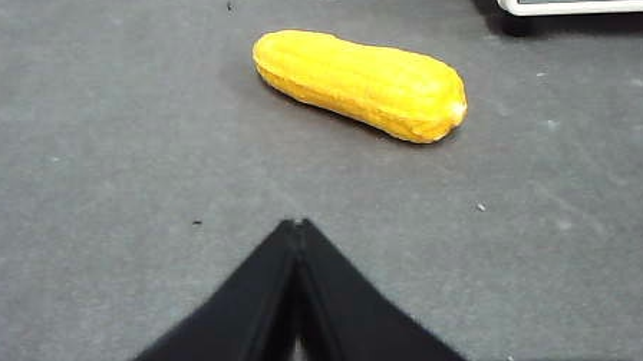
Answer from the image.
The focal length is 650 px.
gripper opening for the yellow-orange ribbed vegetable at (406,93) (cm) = 3.9
